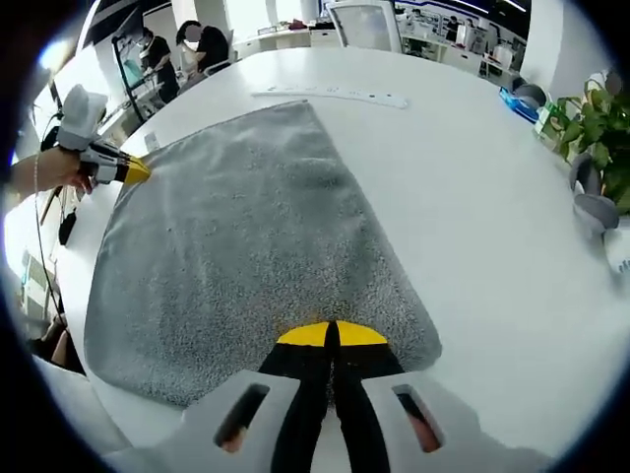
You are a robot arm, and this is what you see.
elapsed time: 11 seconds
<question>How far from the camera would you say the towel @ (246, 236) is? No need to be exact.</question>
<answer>15 centimeters.</answer>
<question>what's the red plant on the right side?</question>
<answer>the plant is green, not red.</answer>
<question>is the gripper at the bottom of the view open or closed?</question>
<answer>it looks closed, with its tips together.</answer>
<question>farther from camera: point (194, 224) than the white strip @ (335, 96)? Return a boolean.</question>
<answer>False</answer>
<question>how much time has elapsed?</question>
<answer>11 seconds have elapsed.</answer>
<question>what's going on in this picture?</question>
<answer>a cloth is spread out on a table in an office, with a gripper at the near edge and a hand holding another yellow-tipped gripper at the left.</answer>
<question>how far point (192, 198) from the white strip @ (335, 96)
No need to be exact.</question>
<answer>27 centimeters.</answer>
